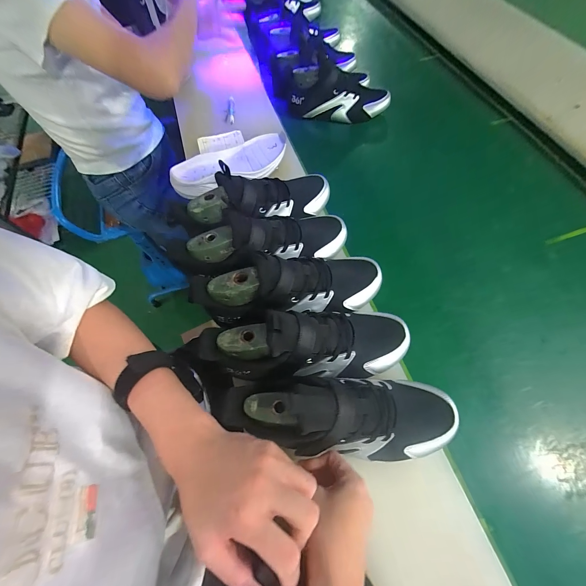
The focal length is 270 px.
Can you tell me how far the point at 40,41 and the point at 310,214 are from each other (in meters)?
0.51

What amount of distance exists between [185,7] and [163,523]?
2.912ft

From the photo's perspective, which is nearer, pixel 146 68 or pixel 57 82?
pixel 146 68

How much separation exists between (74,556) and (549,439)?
0.55m

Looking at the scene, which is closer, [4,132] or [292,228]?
[292,228]

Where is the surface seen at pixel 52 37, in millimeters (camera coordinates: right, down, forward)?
(-381, -405, 420)

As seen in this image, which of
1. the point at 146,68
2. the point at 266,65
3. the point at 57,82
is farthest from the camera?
the point at 266,65

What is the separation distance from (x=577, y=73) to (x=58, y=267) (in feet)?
3.27

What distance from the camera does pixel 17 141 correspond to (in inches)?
60.23

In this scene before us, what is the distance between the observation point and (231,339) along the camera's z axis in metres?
0.31

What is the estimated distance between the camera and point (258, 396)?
28.1 centimetres

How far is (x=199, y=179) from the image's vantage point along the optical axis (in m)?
0.51

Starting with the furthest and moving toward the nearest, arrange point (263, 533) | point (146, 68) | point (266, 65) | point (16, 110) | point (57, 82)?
point (16, 110)
point (266, 65)
point (57, 82)
point (146, 68)
point (263, 533)

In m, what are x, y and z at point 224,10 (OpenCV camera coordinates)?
(-0.180, -0.742, 0.697)

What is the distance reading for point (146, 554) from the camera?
22.9 cm

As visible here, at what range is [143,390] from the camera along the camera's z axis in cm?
26.4

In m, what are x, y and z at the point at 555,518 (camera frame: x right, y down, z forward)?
(0.334, 0.287, 0.337)

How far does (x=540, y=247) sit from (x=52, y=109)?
1.01m

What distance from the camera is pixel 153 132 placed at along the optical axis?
71.5cm

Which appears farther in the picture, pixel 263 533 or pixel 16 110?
pixel 16 110

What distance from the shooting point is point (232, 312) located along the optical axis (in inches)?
14.41

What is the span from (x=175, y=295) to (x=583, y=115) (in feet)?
4.77

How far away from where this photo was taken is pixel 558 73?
58.6 centimetres
